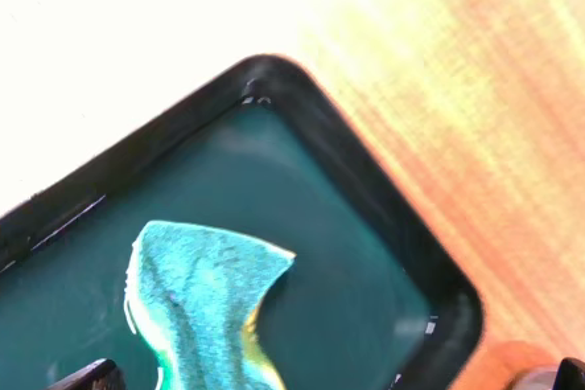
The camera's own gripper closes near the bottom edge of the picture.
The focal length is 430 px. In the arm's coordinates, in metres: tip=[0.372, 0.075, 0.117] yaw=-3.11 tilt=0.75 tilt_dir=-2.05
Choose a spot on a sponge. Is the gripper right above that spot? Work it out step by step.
Sponge: at (205, 270)
Spot straight below the gripper: (243, 348)
Offset right in the picture: about -0.017 m
Offset up in the picture: about 0.033 m
Picture right, in the arm's axes = (cos(yaw), sin(yaw)) = (cos(-3.11), sin(-3.11)) = (-1.000, -0.032)
Picture up, in the arm's axes = (-sin(yaw), cos(yaw)) = (0.032, -1.000)
Move = offset right * picture right + offset up * picture up = -0.017 * (-1.000, -0.032) + 0.033 * (0.032, -1.000) = (0.018, -0.032) m
New position = tip + move = (0.372, 0.075) + (0.018, -0.032) = (0.390, 0.043) m
Length of the move = sqrt(0.018^2 + (-0.032)^2) = 0.037 m
Lined up (within 0.02 m)? 0.037 >= 0.02, so no
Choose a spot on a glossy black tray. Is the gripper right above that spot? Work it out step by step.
Glossy black tray: at (250, 163)
Spot straight below the gripper: (243, 348)
Offset right in the picture: about 0.006 m
Offset up in the picture: about 0.094 m
Picture right, in the arm's axes = (cos(yaw), sin(yaw)) = (cos(-3.11), sin(-3.11)) = (-1.000, -0.032)
Picture up, in the arm's axes = (-sin(yaw), cos(yaw)) = (0.032, -1.000)
Move = offset right * picture right + offset up * picture up = 0.006 * (-1.000, -0.032) + 0.094 * (0.032, -1.000) = (-0.003, -0.094) m
New position = tip + move = (0.372, 0.075) + (-0.003, -0.094) = (0.369, -0.019) m
Length of the move = sqrt((-0.003)^2 + (-0.094)^2) = 0.094 m
Lined up (within 0.02 m)? 0.094 >= 0.02, so no
